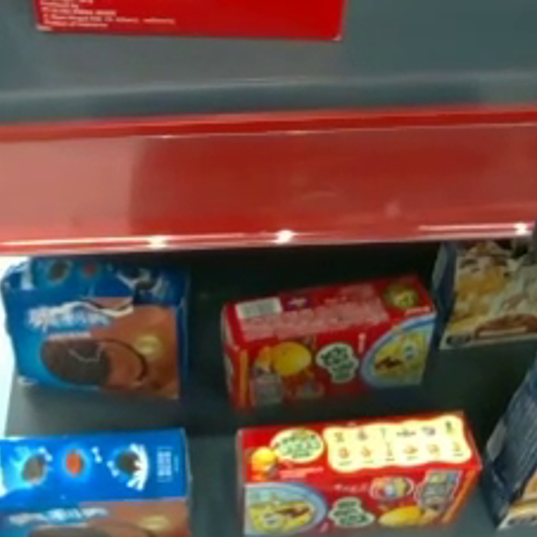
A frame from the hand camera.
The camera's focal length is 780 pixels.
Tell me the actual length of the red box located at (338, 476). Report lengths in inches. Roughly is fine. Just the number. 6
Estimate the distance from the camera to the red box located at (338, 476). Report lengths in inches. Roughly is fine. Just the number. 18
